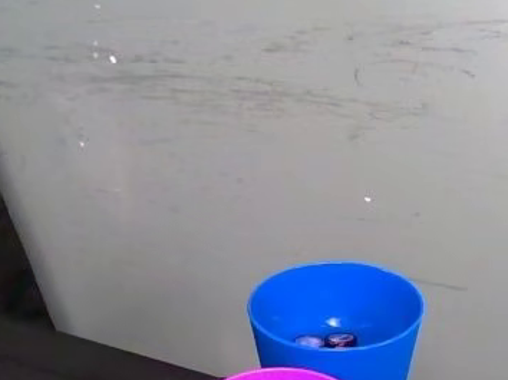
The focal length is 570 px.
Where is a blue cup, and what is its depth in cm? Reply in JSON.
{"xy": [322, 298], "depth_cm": 23.9}
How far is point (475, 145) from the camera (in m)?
0.53
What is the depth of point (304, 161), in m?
0.63
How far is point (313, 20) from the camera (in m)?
0.55
